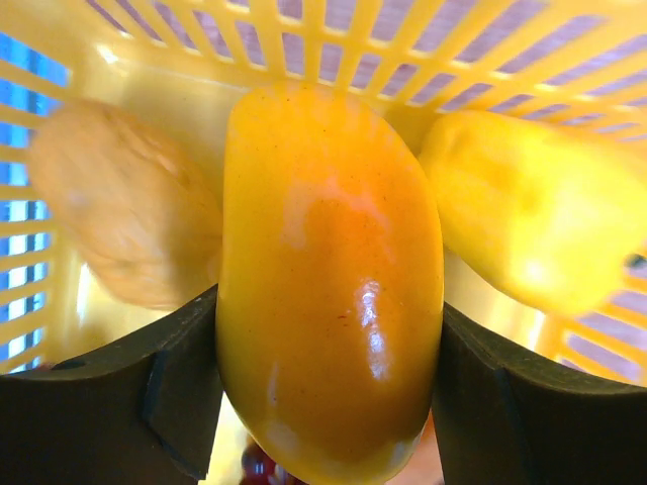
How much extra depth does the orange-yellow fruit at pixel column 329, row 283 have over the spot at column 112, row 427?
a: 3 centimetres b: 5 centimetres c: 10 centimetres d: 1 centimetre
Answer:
a: 3 centimetres
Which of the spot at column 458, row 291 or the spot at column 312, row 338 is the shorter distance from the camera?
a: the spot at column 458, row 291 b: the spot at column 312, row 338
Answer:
b: the spot at column 312, row 338
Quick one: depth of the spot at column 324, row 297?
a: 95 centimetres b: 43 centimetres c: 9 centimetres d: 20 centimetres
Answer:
c: 9 centimetres
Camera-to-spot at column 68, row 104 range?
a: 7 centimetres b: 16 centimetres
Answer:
b: 16 centimetres
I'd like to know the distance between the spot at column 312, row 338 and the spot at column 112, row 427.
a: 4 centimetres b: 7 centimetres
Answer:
a: 4 centimetres
